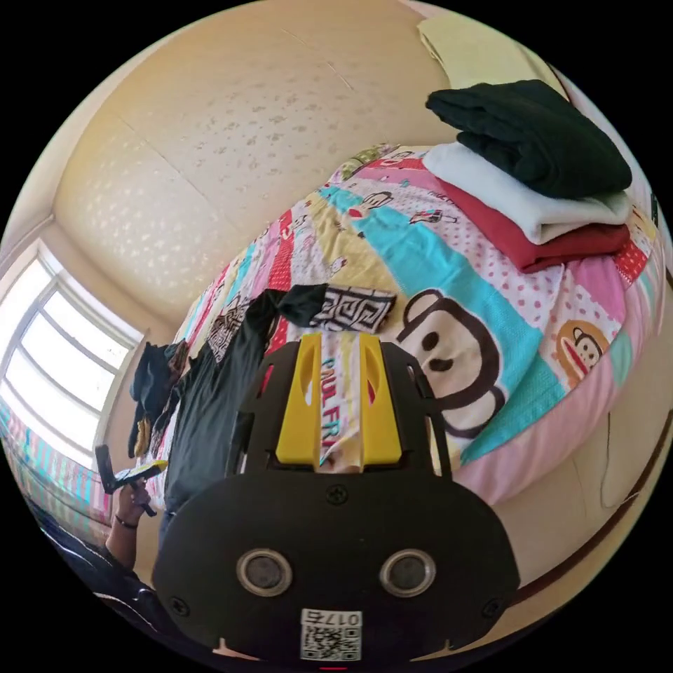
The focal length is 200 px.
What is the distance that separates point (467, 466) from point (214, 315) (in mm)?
866

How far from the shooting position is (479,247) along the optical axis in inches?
8.11

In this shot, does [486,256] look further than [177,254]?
No

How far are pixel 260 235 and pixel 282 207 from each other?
223 mm

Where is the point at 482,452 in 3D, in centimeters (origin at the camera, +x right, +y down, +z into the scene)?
(11.8, 8.7, 11.8)

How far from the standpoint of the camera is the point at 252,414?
72 mm

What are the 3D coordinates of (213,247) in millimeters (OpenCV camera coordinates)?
(-841, -655, 1091)

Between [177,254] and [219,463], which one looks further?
[177,254]

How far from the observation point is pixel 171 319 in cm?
140.1

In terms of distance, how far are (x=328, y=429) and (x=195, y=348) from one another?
715 millimetres

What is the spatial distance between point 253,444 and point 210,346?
57.7cm

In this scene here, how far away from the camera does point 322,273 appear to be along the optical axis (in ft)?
1.291

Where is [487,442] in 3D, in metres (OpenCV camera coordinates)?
(0.122, 0.079, 0.119)

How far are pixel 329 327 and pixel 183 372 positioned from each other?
672mm

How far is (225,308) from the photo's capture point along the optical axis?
0.659 metres

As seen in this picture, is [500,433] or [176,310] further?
[176,310]

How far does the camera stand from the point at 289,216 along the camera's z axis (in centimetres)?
89.5

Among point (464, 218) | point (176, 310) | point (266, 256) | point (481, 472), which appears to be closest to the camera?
point (481, 472)

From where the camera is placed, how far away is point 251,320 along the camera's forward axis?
0.411 metres

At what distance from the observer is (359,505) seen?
1.64 inches

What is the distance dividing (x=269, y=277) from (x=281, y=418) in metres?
0.570

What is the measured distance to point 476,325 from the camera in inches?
6.65

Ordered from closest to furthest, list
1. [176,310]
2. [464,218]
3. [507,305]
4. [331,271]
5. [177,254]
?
[507,305] < [464,218] < [331,271] < [177,254] < [176,310]
